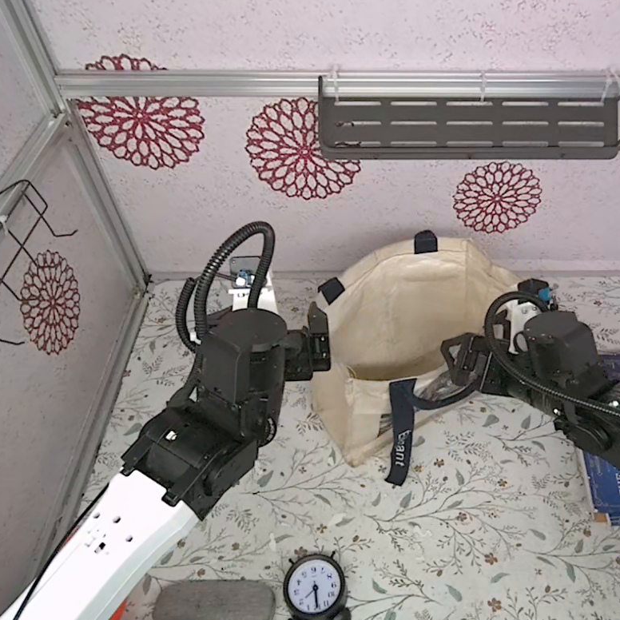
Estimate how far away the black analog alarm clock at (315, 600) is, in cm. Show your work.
Edges: (286, 603), (344, 598)
Real span ≈ 7.7 cm
Span in pixels = √((344 − 286)² + (603 − 598)²) = 58 px
Focal length ≈ 590 px
Depth = focal length × real span ÷ span in pixels = 590 × 7.7 ÷ 58 = 78.3 cm
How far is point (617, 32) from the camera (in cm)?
90.6
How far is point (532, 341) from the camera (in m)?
0.615
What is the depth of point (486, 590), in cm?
84.8
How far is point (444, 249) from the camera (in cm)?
96.7
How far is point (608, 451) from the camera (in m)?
0.573
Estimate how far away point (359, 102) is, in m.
0.961
